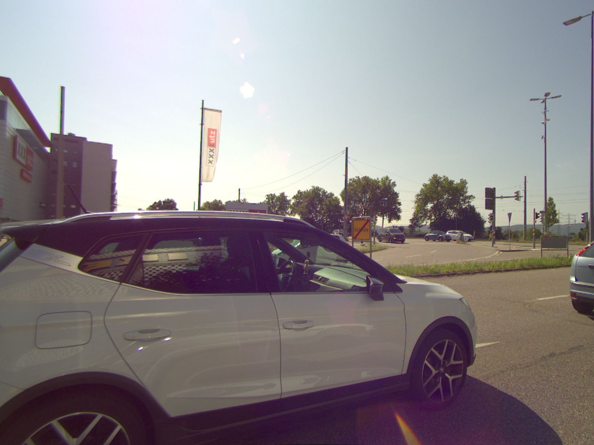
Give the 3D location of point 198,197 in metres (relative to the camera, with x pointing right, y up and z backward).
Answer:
(-6.92, 1.71, -26.24)

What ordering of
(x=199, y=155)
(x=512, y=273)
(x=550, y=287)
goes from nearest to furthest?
(x=550, y=287) → (x=512, y=273) → (x=199, y=155)

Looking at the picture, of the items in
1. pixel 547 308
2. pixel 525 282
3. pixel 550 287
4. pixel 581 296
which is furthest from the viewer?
pixel 525 282

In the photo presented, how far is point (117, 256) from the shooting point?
81.3 inches

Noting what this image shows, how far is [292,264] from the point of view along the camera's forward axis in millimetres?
3234

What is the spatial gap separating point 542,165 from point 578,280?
35176 mm

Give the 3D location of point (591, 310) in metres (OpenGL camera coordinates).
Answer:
(5.31, -1.52, -6.27)

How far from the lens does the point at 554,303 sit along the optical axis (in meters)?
6.86

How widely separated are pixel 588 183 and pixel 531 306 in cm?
1528

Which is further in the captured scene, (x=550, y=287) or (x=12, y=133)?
(x=12, y=133)

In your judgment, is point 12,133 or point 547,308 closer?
point 547,308

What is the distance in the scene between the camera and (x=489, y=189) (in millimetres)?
40735

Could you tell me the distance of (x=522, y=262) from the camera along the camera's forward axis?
44.6ft

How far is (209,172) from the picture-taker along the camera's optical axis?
27229 mm

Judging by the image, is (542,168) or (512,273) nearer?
(512,273)

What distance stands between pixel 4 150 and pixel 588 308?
87363 mm

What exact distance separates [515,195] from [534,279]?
38.3 meters

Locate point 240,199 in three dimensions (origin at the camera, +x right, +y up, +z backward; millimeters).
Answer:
(-10382, 4084, -67920)

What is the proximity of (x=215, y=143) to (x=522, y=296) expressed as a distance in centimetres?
2332

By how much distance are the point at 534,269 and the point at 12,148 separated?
9063 centimetres

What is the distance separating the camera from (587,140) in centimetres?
1765

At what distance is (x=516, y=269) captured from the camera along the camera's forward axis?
1229 centimetres

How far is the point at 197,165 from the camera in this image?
87.7ft
